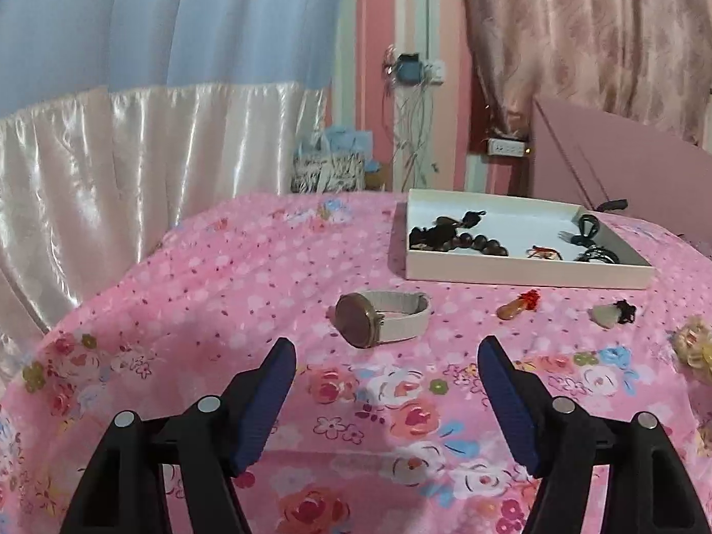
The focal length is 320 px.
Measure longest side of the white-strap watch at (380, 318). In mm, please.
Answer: approx. 79 mm
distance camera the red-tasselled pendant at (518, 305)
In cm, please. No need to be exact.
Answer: approx. 28 cm
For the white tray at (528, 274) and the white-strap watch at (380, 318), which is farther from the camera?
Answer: the white tray
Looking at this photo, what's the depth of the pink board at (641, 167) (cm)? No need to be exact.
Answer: approx. 98 cm
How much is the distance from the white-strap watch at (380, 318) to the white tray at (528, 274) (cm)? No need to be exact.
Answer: approx. 18 cm
